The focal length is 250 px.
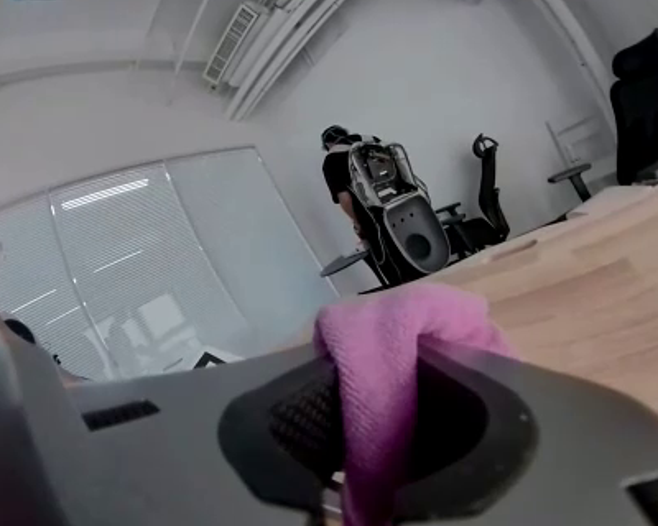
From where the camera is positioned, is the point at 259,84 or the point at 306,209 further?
the point at 306,209

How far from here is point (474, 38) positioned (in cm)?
116.4

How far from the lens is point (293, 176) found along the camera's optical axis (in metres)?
2.938

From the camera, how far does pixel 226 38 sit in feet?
5.345

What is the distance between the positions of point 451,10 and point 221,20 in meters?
2.182

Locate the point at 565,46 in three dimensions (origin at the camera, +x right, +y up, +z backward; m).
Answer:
(1.557, 1.432, -0.787)

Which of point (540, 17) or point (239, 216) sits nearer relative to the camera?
point (540, 17)

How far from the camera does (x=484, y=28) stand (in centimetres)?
107.9

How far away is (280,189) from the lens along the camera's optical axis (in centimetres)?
294.7

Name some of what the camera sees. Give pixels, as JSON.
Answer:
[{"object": "cloth", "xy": [374, 390]}, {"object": "person", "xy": [344, 173]}]

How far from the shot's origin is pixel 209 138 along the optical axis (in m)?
2.438

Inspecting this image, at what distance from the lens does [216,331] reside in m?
2.139

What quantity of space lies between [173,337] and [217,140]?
1.977 metres

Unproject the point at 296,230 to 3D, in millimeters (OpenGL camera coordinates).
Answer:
(-372, 359, -2877)

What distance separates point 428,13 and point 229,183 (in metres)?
2.470

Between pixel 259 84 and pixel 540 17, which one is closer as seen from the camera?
pixel 540 17

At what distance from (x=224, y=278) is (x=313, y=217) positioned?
4.149ft

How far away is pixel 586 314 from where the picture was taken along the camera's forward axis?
0.606ft
